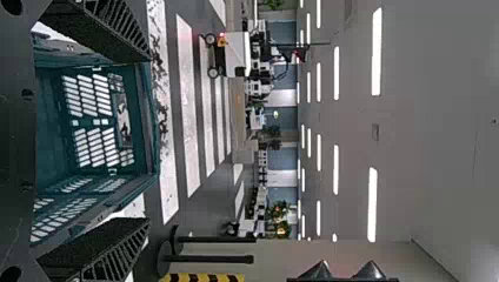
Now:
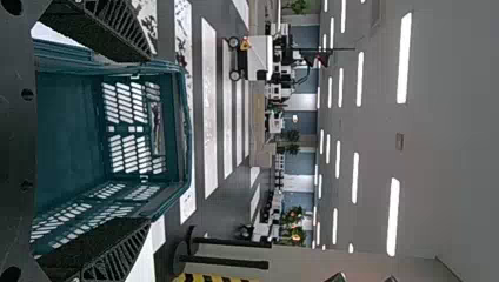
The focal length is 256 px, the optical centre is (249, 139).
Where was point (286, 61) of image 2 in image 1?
[265, 58]
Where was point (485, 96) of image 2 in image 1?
[450, 86]
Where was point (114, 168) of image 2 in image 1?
[81, 163]
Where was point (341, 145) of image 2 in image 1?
[322, 138]
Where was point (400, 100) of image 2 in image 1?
[375, 92]
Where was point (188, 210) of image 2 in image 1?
[171, 210]
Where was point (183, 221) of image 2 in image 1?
[165, 221]
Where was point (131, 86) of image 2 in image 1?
[93, 78]
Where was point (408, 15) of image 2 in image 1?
[379, 10]
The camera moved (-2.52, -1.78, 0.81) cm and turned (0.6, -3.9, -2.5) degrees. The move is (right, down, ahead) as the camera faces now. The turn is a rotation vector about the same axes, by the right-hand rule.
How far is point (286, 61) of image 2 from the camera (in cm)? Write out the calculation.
In image 1: (265, 58)
Lens distortion: small
With the camera's turn undone = (265, 58) rotated by (-0.6, 3.9, 2.5) degrees = (286, 62)
Shift in y = 62 - 61 = 1 px, too small to triangulate
Depth ≈ 972.2 cm
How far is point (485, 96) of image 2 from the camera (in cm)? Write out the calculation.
In image 1: (450, 86)
Lens distortion: small
With the camera's turn undone = (450, 86) rotated by (-0.6, 3.9, 2.5) degrees = (482, 95)
Shift in x = 482 - 485 = -3 px, too small to triangulate
Depth ≈ 216.1 cm
